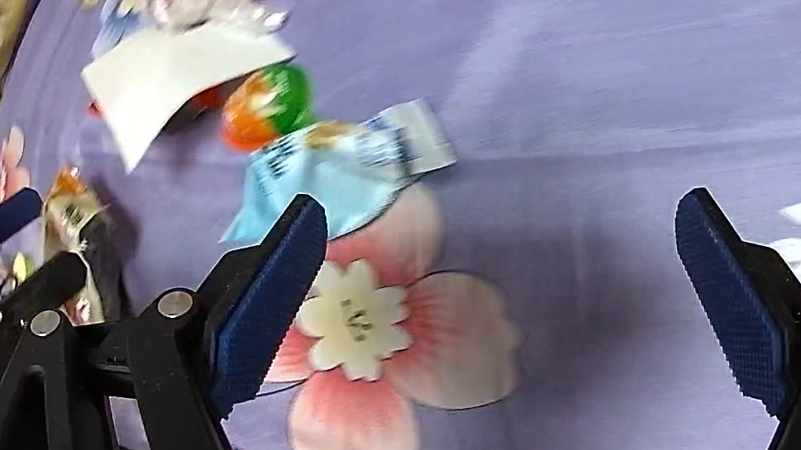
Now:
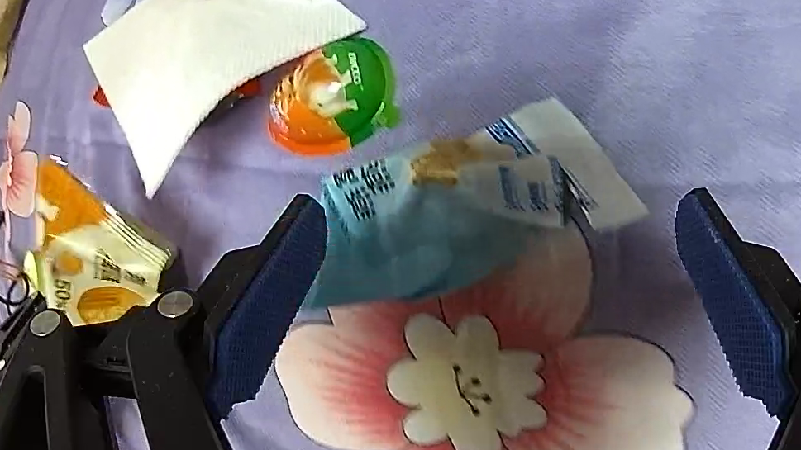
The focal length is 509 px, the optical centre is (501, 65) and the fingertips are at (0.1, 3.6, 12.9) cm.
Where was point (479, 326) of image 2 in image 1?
[362, 268]
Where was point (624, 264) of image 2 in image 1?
[464, 218]
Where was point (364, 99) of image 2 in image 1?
[289, 105]
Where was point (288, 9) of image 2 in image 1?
[238, 44]
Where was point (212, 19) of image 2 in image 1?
[182, 52]
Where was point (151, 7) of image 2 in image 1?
[134, 43]
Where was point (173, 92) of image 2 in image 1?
[149, 106]
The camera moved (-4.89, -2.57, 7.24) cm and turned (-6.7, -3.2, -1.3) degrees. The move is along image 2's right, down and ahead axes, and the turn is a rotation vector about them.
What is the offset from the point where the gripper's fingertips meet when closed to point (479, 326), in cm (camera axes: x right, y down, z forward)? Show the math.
In image 1: (362, 268)
Lens distortion: significant, but it mostly cancels in the depth
Corrected for the turn = (362, 268) rotated by (6.7, 3.2, 1.3) degrees = (393, 197)
Disparity in y = 197 - 326 = -129 px
Pixels from centre = 197 - 65 = 132 px
Depth = (focal length × move down - pixels from centre × move ahead) / disparity = (509 × (-2.57) - 132 × 7.24) / (-129) = (-1308.13 - 955.68) / (-129) = -2263.81 / (-129) = 17.5 cm
Right of the camera ≈ -0.8 cm
Down from the camera ≈ 9.9 cm
Offset = (right, down, depth) - fingertips = (-0.8, 9.9, 17.5) - (0.1, 3.6, 12.9) = (-0.9, 6.3, 4.6) cm
Would the fingertips close on that exact spot? no
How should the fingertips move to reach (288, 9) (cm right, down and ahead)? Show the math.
In image 1: (238, 44)
Lens distortion: significant, but it mostly cancels in the depth
Corrected for the turn = (238, 44) rotated by (6.7, 3.2, 1.3) degrees = (271, -20)
Disparity in y = -20 - 9 = -29 px
Pixels from centre = -20 - 65 = -85 px
Depth = (focal length × move down - pixels from centre × move ahead) / disparity = (509 × (-2.57) - (-85) × 7.24) / (-29) = (-1308.13 - (-615.4)) / (-29) = -692.73 / (-29) = 23.9 cm
Right of the camera ≈ -10.7 cm
Down from the camera ≈ -2.8 cm
Offset = (right, down, depth) - fingertips = (-10.7, -2.8, 23.9) - (0.1, 3.6, 12.9) = (-10.8, -6.4, 11.0) cm
Would the fingertips close on that exact spot? no
